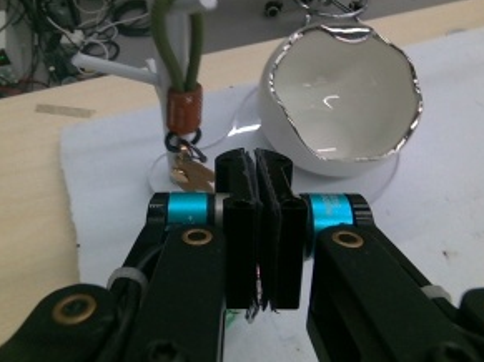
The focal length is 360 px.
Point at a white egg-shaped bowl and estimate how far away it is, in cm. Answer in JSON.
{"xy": [340, 95], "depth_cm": 35.5}
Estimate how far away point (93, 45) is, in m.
1.369
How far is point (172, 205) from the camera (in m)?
0.085
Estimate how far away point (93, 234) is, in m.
0.310
